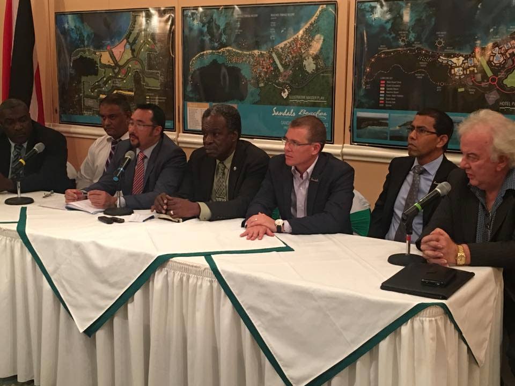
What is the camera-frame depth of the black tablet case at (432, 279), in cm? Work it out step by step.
Edges: (380, 288), (474, 273)
Real size parallel to the image plane ≈ 34.3 cm
Size in the image = √((474 - 380)² + (288 - 273)²) = 95 px
Focal length ≈ 620 px
Distance from the camera = focal length · real size / size in the image = 620 · 34.3 / 95 = 223.9 cm
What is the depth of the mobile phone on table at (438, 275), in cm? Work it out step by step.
Edges: (424, 274), (454, 278)
Real size parallel to the image plane ≈ 11.2 cm
Size in the image = √((454 - 424)² + (278 - 274)²) = 30 px
Distance from the camera = focal length · real size / size in the image = 620 · 11.2 / 30 = 231.5 cm
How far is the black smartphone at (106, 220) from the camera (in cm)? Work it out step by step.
Edges: (97, 218), (113, 221)
Real size parallel to the image plane ≈ 8.7 cm
Size in the image = √((113 - 97)² + (221 - 218)²) = 16 px
Distance from the camera = focal length · real size / size in the image = 620 · 8.7 / 16 = 337.1 cm
